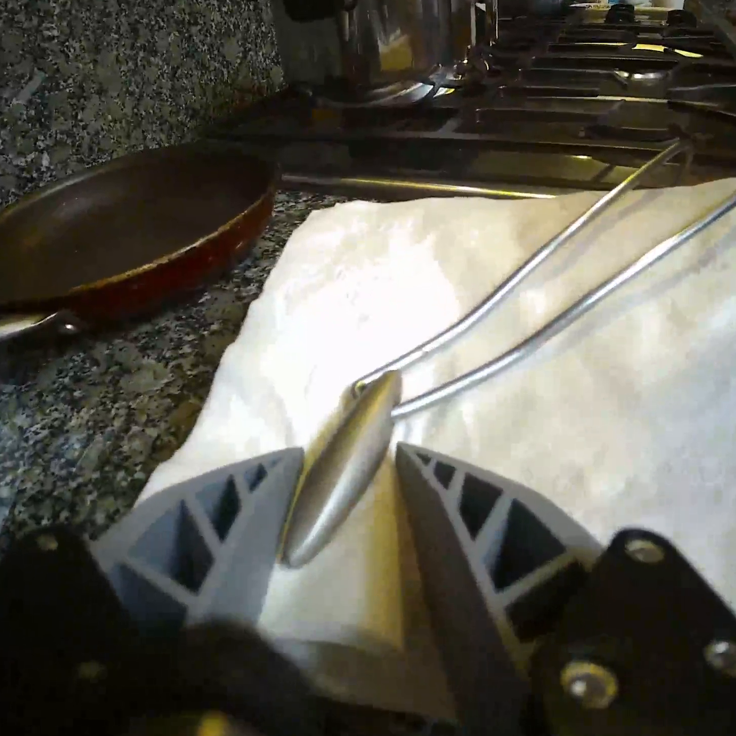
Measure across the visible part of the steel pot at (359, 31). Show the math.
Physical size ≈ 18.3 cm
Opposite edges: (277, 43), (497, 14)
Apparent size = √((497 - 277)² + (43 - 14)²) = 222 px
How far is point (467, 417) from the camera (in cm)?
11.7
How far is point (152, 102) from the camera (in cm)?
46.4
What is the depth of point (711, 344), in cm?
11.7
